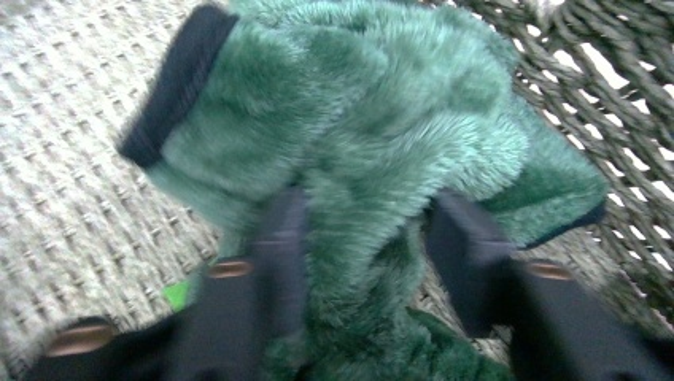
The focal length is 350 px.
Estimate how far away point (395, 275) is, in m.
0.101
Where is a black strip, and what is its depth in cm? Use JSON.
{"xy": [207, 27], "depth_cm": 9.2}
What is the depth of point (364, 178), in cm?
9.5
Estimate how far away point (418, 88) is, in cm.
10.2
